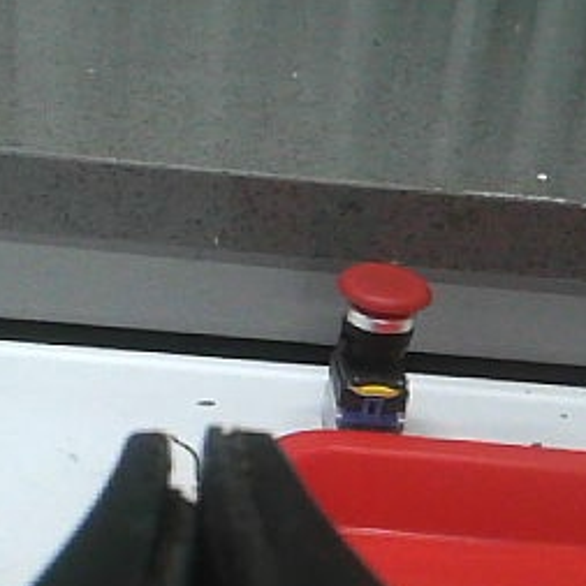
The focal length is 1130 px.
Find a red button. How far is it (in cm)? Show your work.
Location: (381, 288)
Endpoints: (338, 285), (432, 295)
Span in pixels = √((432 − 338)² + (295 − 285)²) = 95 px
Physical span ≈ 3.9 cm
Distance from the camera = focal length × physical span / span in pixels = 1130 × 3.9 / 95 = 46.4 cm
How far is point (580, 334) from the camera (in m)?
0.565
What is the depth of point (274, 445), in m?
0.117
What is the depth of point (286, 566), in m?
0.090
